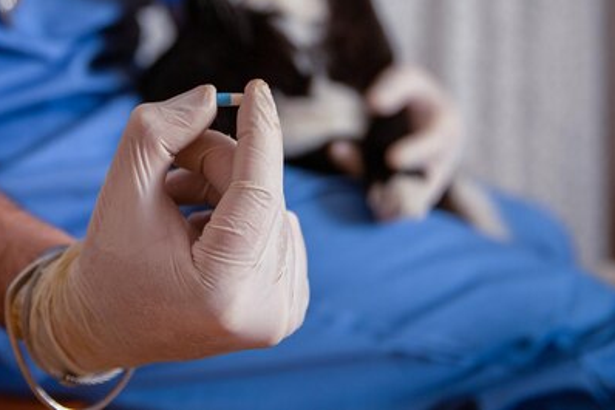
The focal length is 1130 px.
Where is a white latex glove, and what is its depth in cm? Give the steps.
Location: (176, 254)
Opposite edges: (74, 372), (278, 124)
Size in pixels = sqrt((278 - 74)^2 + (372 - 124)^2) = 321 px
Actual size ≈ 16.6 cm
Depth = focal length * actual size / size in pixels = 1130 * 16.6 / 321 = 58.4 cm
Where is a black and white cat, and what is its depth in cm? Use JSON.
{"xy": [272, 2], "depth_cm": 82.7}
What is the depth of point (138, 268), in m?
0.588
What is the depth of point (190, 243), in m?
0.587
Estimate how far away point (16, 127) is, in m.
1.004
